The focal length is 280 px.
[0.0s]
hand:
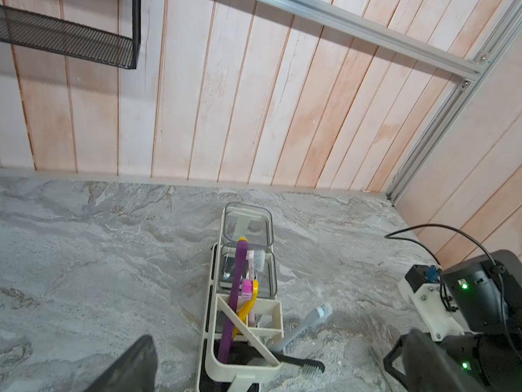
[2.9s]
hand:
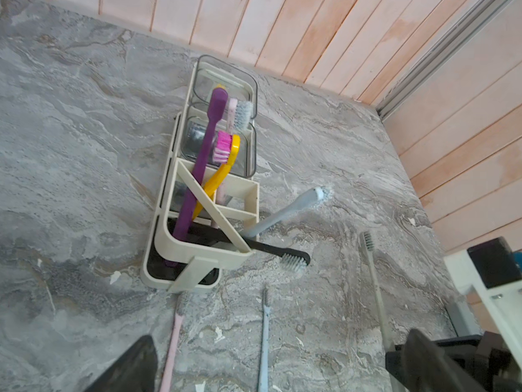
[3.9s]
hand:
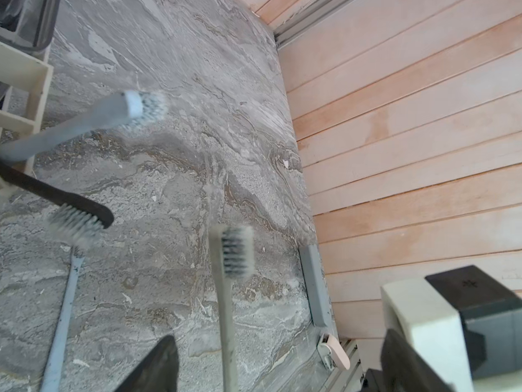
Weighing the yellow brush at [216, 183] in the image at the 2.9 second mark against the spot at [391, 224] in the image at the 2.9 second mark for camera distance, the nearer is the yellow brush at [216, 183] in the image at the 2.9 second mark.
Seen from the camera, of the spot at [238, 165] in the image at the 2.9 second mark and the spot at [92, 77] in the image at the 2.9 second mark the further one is the spot at [92, 77] in the image at the 2.9 second mark.
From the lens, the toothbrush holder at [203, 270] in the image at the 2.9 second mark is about 24.8 centimeters away.
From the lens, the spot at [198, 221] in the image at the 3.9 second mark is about 36.0 centimeters away.
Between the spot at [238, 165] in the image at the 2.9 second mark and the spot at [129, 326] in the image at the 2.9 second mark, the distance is 17.2 centimeters.
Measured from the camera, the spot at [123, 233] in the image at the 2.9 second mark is 31.0 centimeters away.
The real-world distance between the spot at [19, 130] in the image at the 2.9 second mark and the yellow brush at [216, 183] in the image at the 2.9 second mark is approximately 24.0 centimeters.
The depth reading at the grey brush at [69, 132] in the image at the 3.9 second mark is 11.6 centimeters.
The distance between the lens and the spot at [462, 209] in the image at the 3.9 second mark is 52.2 centimeters.
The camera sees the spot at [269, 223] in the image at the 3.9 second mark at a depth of 47.7 centimeters.
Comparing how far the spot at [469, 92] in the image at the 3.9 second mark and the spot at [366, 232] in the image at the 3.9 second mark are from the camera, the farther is the spot at [366, 232] in the image at the 3.9 second mark.
